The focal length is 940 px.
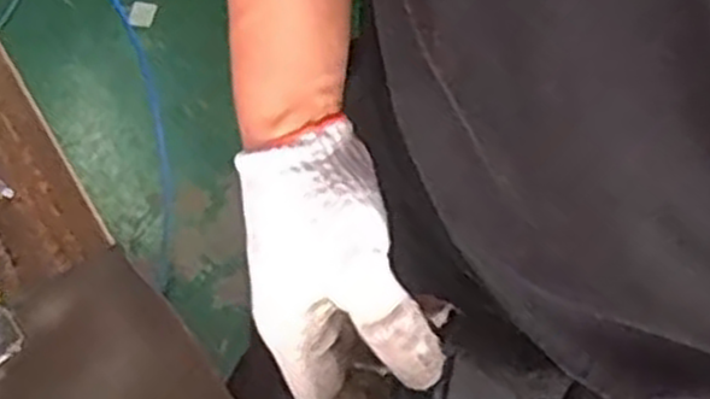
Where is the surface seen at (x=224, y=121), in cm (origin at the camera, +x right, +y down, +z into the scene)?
(-24.6, -14.7, 177.1)

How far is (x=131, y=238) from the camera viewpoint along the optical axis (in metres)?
1.567

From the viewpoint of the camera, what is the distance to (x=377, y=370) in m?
0.503

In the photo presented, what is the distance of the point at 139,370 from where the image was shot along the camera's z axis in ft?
2.003

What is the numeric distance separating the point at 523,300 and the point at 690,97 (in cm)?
16.1

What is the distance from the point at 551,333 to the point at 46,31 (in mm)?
1593

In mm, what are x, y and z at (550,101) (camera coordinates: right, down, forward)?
(63, -33, 327)

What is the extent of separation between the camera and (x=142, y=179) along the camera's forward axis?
5.341ft

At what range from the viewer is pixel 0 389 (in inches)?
23.10

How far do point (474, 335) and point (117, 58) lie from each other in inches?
57.01

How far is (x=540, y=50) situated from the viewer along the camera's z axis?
1.040ft

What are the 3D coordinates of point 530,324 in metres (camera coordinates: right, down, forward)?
(0.075, 0.054, 0.448)

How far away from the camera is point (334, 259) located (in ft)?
1.475

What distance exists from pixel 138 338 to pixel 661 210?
390mm

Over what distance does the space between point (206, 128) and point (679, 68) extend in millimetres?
1495

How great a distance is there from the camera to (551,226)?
37.4 cm

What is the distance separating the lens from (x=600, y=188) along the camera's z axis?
13.34 inches
